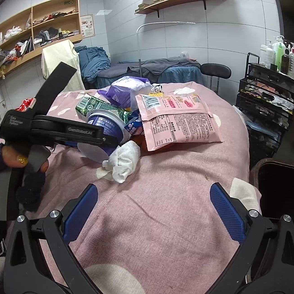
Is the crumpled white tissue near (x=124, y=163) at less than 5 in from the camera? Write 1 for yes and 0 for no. 0
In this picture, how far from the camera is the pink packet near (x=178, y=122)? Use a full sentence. Looking through the camera, the pink packet near (x=178, y=122) is about 7.5 in away.
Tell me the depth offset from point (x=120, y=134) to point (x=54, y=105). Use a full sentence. Point (x=54, y=105) is more remote from the camera than point (x=120, y=134) by 18.3 in.
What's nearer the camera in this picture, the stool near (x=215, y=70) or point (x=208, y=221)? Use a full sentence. The stool near (x=215, y=70) and point (x=208, y=221) differ in depth, and the closer of them is point (x=208, y=221).
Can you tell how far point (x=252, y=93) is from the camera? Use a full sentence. In this image, the depth of point (x=252, y=93) is roughly 19.8 in.
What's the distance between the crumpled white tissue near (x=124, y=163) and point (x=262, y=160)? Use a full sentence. The crumpled white tissue near (x=124, y=163) and point (x=262, y=160) are 11.3 in apart.
